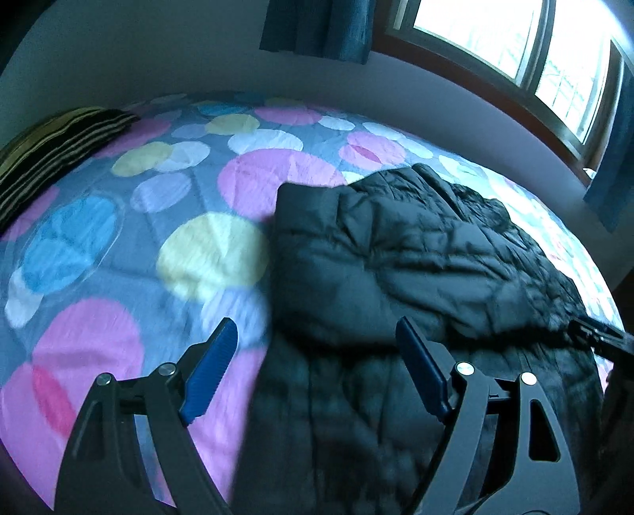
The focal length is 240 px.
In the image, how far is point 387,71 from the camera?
0.521 metres

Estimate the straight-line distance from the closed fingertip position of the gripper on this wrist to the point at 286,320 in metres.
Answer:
0.024

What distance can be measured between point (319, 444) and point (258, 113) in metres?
0.537

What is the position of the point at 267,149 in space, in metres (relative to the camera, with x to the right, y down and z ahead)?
(-0.073, -0.163, 0.340)

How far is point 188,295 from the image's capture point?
0.163 m

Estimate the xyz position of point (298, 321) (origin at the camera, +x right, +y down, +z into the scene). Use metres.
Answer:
(-0.011, 0.038, 0.142)

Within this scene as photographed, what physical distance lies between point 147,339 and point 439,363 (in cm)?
16.9

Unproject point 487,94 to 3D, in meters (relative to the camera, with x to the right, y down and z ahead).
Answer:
(0.535, -0.510, 0.493)

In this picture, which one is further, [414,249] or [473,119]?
[473,119]

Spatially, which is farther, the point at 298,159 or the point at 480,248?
the point at 298,159

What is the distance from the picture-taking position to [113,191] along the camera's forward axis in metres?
0.219

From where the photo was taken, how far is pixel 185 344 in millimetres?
137

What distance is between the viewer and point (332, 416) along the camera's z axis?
4.36 inches

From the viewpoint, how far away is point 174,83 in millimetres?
525

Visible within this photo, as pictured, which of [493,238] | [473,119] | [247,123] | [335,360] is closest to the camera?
[335,360]

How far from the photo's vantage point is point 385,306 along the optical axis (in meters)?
0.156

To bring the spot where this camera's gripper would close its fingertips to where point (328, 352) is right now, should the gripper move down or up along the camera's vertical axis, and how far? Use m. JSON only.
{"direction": "down", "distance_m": 0.021}

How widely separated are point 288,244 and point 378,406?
124 mm

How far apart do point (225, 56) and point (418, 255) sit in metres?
0.733

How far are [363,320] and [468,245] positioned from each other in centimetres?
14.2

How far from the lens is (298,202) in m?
0.207

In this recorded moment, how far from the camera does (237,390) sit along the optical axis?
0.124 meters

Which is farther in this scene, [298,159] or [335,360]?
[298,159]

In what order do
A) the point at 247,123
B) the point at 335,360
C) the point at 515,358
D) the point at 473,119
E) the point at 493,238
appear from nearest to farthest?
the point at 335,360 < the point at 515,358 < the point at 493,238 < the point at 247,123 < the point at 473,119

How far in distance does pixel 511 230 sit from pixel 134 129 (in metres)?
0.729

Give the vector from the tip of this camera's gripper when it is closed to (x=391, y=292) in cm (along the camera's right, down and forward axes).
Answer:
(5.2, -1.0, 3.3)

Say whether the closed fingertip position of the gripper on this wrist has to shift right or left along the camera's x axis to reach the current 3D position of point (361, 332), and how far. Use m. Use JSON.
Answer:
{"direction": "right", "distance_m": 0.027}
